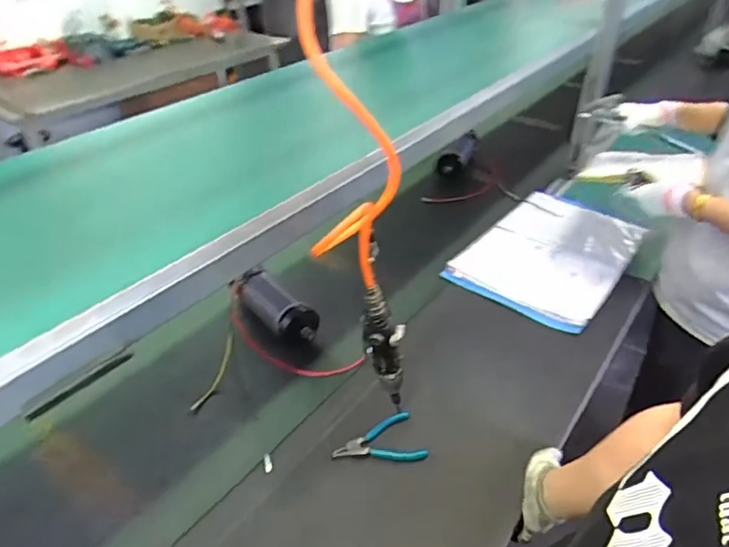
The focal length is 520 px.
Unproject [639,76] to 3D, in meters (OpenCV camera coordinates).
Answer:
(0.906, -0.649, 1.723)

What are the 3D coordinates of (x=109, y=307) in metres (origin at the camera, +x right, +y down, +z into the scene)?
(-0.233, 0.031, 0.476)

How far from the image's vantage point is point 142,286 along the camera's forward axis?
0.495 m

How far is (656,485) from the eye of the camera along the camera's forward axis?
29.7cm

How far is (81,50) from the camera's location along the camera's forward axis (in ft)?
7.681

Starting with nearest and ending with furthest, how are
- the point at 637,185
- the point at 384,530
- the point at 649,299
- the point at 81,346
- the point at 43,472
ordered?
the point at 81,346
the point at 384,530
the point at 43,472
the point at 637,185
the point at 649,299

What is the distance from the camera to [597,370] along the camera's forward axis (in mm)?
914

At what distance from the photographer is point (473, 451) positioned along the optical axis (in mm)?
797

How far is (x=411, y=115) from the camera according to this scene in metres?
1.020

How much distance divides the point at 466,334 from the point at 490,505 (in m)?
0.325

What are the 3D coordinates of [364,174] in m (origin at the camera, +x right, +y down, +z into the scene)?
(-0.001, -0.132, 0.697)

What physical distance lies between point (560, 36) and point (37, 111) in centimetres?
186.5

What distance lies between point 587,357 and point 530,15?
0.701m

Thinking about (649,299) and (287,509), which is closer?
(287,509)

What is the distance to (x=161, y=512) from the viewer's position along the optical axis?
750 millimetres

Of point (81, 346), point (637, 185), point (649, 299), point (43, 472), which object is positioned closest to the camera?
point (81, 346)

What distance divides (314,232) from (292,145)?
17.7cm

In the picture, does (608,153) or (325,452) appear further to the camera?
(608,153)

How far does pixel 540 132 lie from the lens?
1.524m

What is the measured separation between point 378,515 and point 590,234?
30.34 inches

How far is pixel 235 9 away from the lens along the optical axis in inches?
93.56

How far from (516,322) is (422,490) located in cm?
38.0
